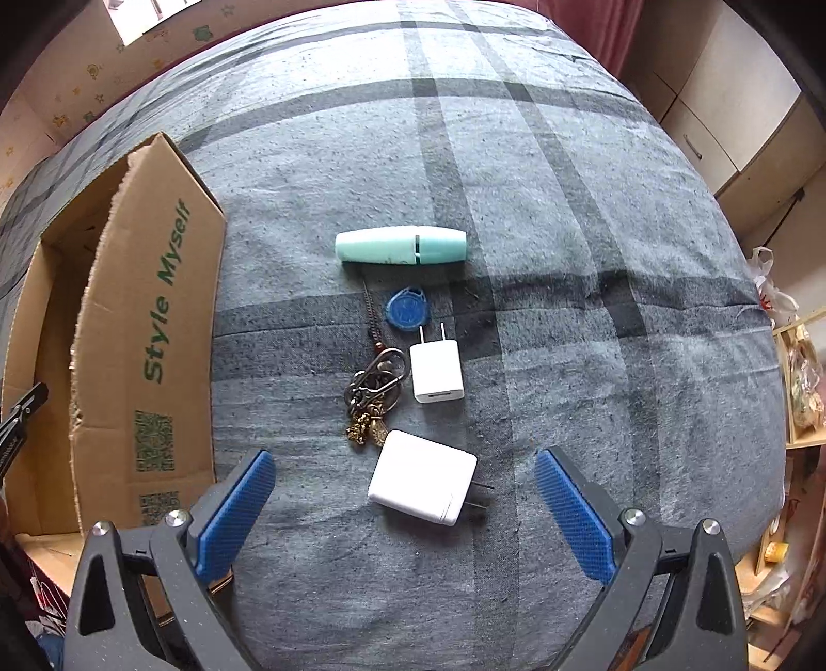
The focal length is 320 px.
- the blue key fob at pixel (408, 310) measured width (cm): 2.8
- the blue key fob at pixel (408, 310) distance from lens (cm): 19.8
